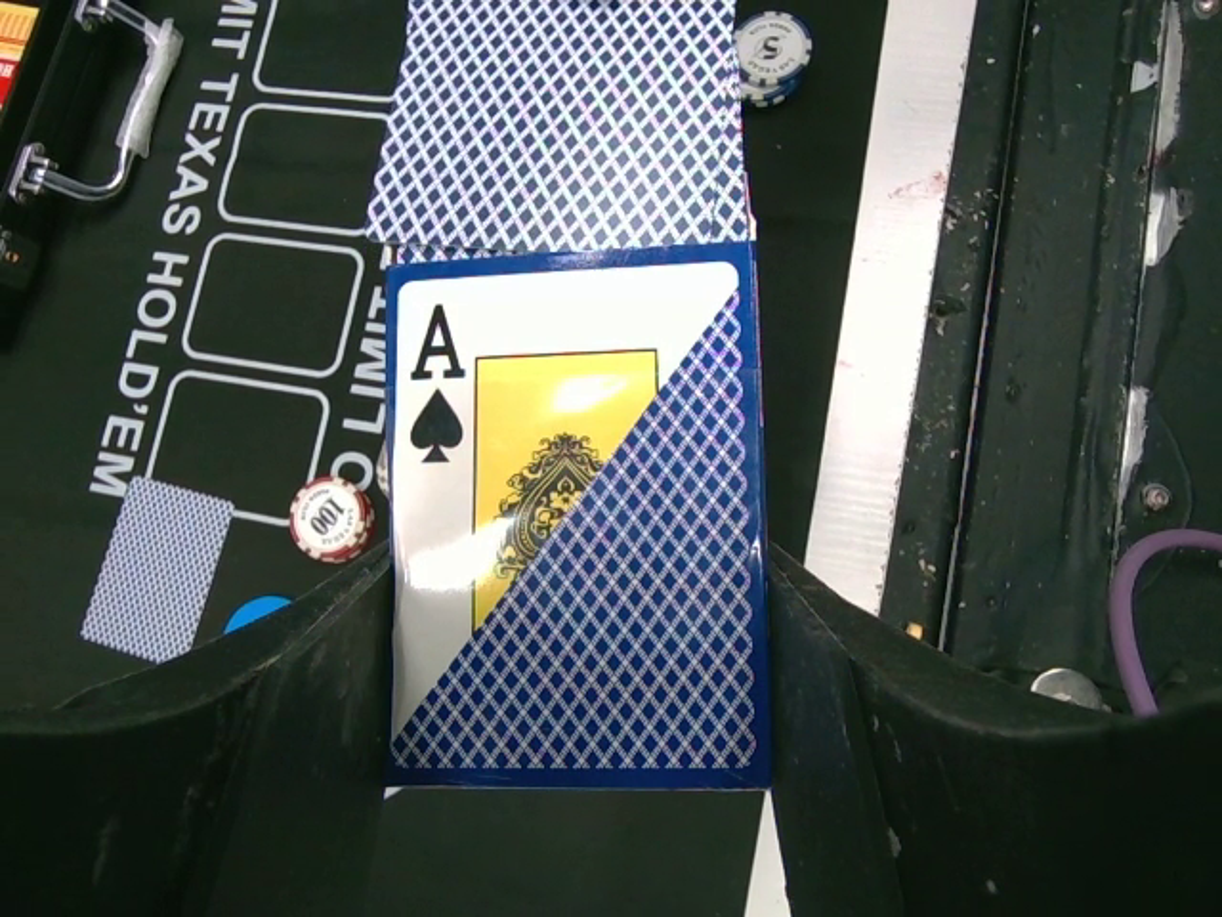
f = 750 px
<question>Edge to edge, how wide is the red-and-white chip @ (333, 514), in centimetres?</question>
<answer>4.2cm</answer>
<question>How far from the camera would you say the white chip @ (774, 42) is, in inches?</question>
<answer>14.6in</answer>
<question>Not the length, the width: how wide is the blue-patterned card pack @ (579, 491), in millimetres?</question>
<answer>60mm</answer>
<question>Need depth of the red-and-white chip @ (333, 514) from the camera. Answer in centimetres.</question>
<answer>36.7cm</answer>
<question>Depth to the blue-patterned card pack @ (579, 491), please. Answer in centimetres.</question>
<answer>12.3cm</answer>
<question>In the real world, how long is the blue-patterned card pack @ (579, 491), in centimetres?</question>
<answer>8.9cm</answer>
